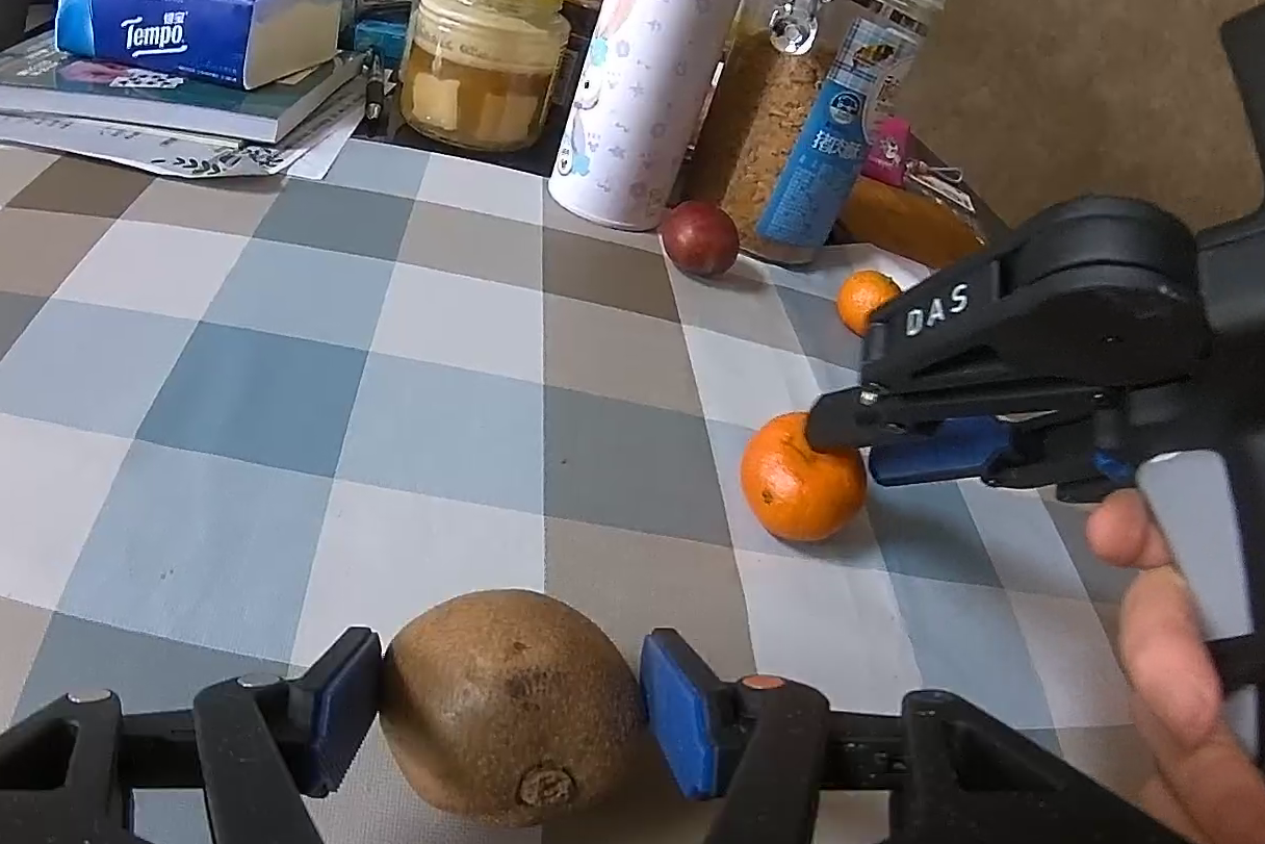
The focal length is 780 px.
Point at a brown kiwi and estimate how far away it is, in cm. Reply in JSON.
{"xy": [511, 711], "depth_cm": 12.9}
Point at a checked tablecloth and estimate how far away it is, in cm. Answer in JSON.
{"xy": [262, 409], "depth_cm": 23.6}
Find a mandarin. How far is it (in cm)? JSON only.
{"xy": [798, 494], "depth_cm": 23.2}
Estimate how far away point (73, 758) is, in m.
0.074
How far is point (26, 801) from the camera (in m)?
0.061
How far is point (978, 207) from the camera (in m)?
0.686
